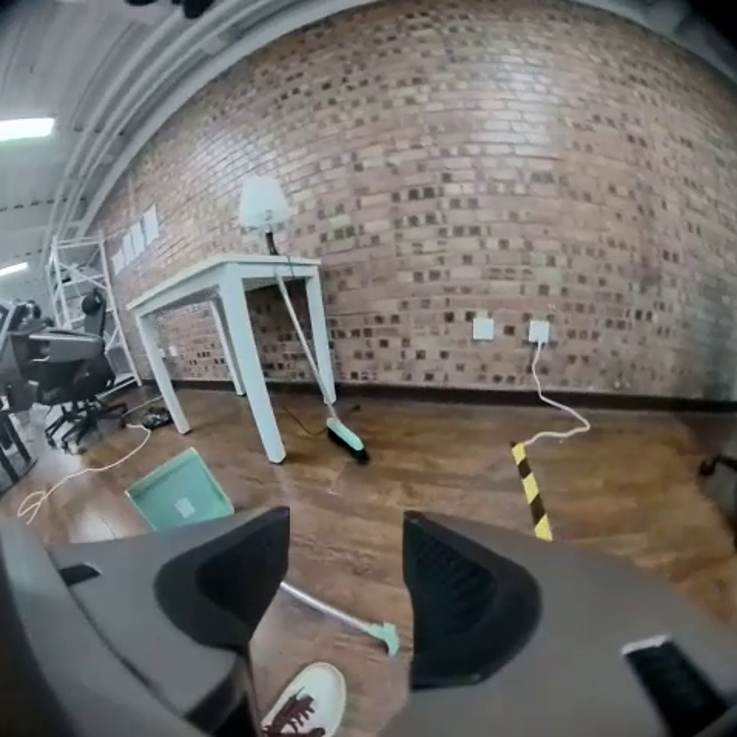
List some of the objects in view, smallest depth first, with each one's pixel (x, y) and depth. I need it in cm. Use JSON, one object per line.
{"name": "white table", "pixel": [222, 281], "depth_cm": 58.5}
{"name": "white table lamp", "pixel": [264, 210], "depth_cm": 70.2}
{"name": "white wall socket", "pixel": [538, 330], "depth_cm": 79.1}
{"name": "broom", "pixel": [339, 434], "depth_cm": 83.6}
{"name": "white wall socket", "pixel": [483, 329], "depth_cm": 88.4}

